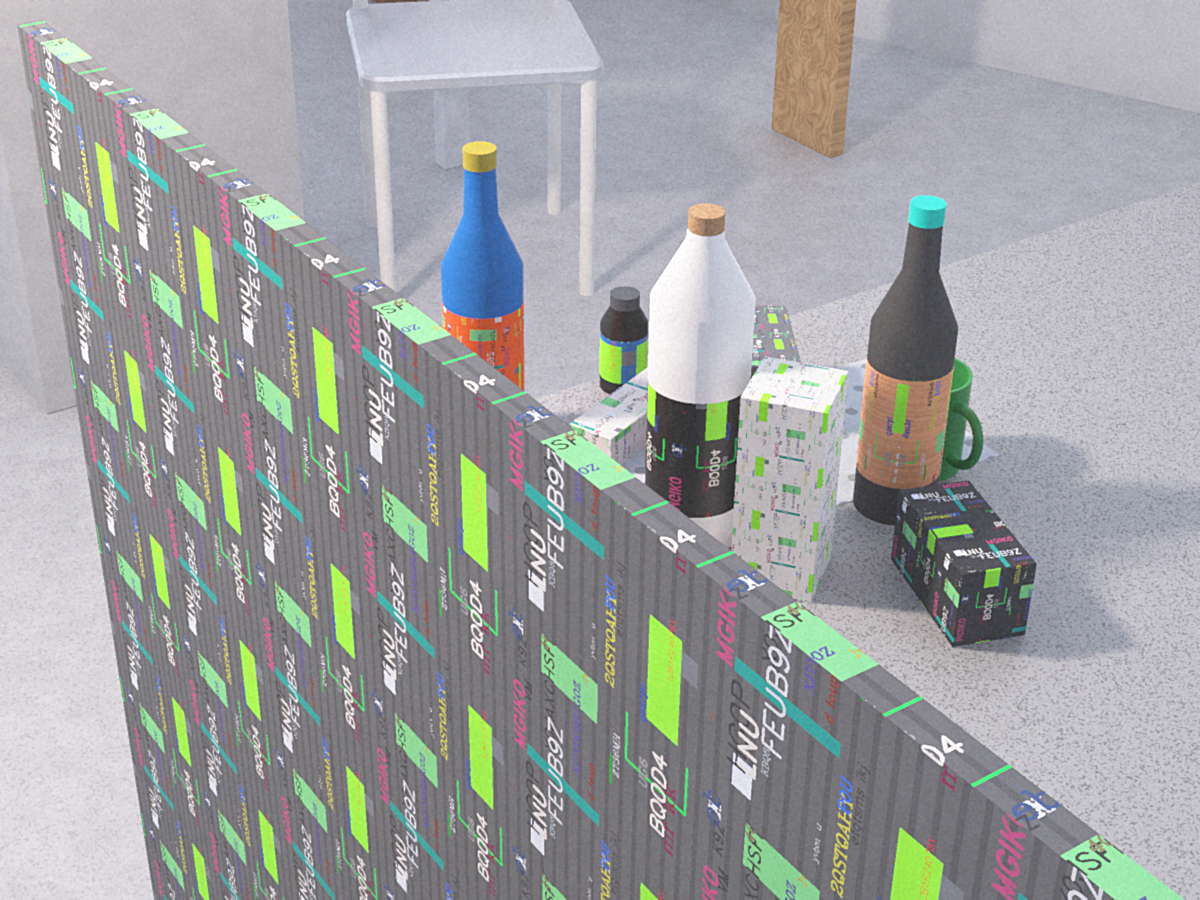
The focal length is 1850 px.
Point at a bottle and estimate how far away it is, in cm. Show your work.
Pixel: (622, 339)
Edges: (623, 384), (625, 286)
Apparent size = √((625 - 623)² + (384 - 286)²) = 98 px
True size ≈ 10.0 cm
Distance from the camera = focal length · true size / apparent size = 1850 · 10.0 / 98 = 188.8 cm
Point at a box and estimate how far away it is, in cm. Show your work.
Pixel: (962, 563)
Edges: (912, 488), (1016, 636)
Apparent size = √((1016 - 912)² + (636 - 488)²) = 181 px
True size ≈ 15.4 cm
Distance from the camera = focal length · true size / apparent size = 1850 · 15.4 / 181 = 157.4 cm
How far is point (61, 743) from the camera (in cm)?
243.4
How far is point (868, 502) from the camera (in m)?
1.679
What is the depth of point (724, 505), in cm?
161.4
